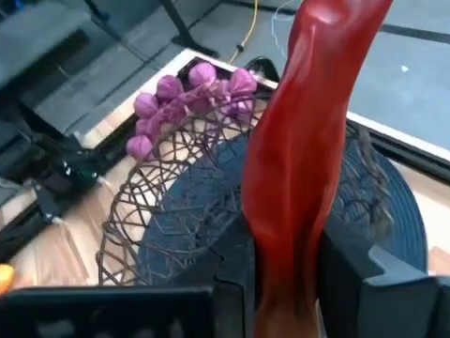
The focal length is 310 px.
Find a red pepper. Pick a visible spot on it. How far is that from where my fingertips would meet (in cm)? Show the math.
Where the fingertips would meet: at (283, 220), depth ≈ 10.9 cm
Red pepper: at (291, 177), depth ≈ 8.1 cm
Ahead = object depth - fingertip depth = 8.1 - 10.9 = -2.8 cm
Right of the fingertips ≈ -0.1 cm
Down from the fingertips ≈ -1.6 cm
Distance = √(ahead² + right² + down²) = √((-2.8)² + (-0.1)² + (-1.6)²) = 3.2 cm
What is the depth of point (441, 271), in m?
0.301
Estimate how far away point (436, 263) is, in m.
0.306
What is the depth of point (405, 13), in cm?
194.8
